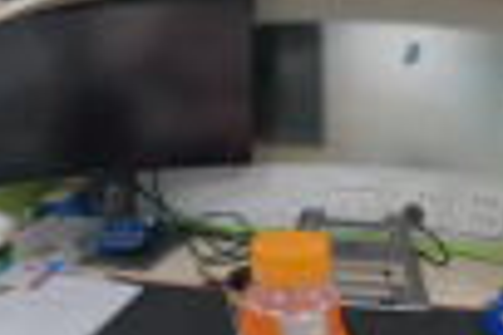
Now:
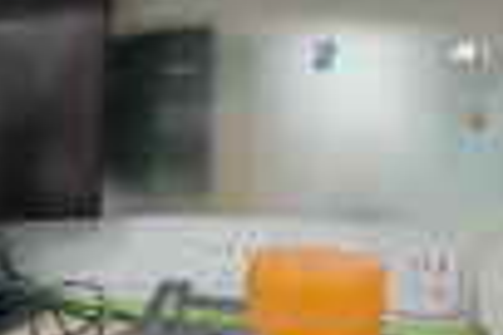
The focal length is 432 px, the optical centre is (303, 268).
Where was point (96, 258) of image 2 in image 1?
[239, 194]
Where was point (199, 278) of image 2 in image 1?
[327, 207]
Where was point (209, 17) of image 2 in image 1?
[320, 17]
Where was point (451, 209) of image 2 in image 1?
[499, 163]
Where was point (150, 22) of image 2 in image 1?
[278, 19]
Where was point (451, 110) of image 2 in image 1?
[500, 95]
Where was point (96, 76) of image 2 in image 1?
[245, 62]
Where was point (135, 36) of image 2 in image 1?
[265, 29]
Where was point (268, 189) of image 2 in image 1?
[372, 146]
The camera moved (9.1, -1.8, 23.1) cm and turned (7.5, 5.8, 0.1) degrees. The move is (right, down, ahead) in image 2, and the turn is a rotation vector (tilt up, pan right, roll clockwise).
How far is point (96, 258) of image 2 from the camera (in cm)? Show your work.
Same point in image 1: (239, 194)
Lens distortion: too large to triangulate
Depth ≈ 55.8 cm
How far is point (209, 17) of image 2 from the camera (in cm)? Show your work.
Same point in image 1: (320, 17)
Lens distortion: too large to triangulate
Depth ≈ 47.9 cm
